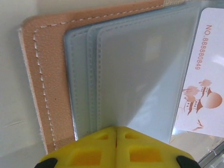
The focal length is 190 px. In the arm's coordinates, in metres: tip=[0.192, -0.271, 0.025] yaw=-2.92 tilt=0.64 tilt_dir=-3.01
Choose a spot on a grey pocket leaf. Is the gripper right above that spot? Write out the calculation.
Grey pocket leaf: at (142, 70)
Where the gripper would land: (105, 124)
Error right in the picture: about 0.016 m
Error up in the picture: about 0.031 m
Picture right, in the arm's axes = (cos(yaw), sin(yaw)) = (cos(-2.92), sin(-2.92)) = (-0.976, -0.220)
Picture up, in the arm's axes = (-sin(yaw), cos(yaw)) = (0.220, -0.976)
Move = error right * picture right + error up * picture up = 0.016 * (-0.976, -0.220) + 0.031 * (0.220, -0.976) = (-0.009, -0.034) m
New position = tip + move = (0.192, -0.271) + (-0.009, -0.034) = (0.183, -0.305) m
Length of the move = sqrt((-0.009)^2 + (-0.034)^2) = 0.035 m
Lined up (within 0.02 m)? 0.035 >= 0.02, so no
